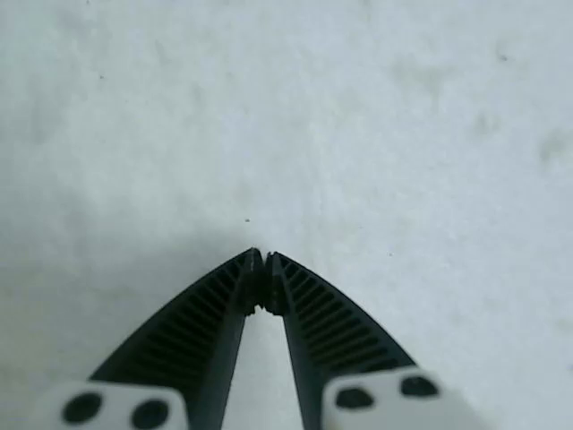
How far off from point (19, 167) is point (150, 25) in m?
0.058

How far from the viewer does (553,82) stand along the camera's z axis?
153 millimetres

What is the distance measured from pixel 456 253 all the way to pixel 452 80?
0.202ft

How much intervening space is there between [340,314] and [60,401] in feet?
0.195

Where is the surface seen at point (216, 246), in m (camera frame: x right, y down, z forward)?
(-0.021, 0.012, 0.130)

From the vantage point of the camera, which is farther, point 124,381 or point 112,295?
point 112,295

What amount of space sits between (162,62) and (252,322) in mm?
87

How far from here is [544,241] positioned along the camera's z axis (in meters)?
0.150

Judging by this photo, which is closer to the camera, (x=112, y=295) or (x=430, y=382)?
(x=430, y=382)

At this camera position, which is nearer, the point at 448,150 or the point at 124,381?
the point at 124,381

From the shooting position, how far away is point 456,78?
14.6cm

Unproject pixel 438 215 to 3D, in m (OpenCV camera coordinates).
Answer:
(0.055, 0.002, 0.143)

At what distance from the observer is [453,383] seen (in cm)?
14.3

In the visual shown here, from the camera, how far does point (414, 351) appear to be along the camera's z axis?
14.1cm

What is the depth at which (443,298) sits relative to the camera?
0.143m

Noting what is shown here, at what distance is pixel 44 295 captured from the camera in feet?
0.395

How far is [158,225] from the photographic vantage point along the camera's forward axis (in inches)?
4.98

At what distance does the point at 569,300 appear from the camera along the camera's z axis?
0.152 meters

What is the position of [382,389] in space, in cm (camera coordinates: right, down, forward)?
(1.9, 3.3, 7.5)

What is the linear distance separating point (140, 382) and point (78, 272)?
0.056 metres

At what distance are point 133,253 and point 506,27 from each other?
0.153m
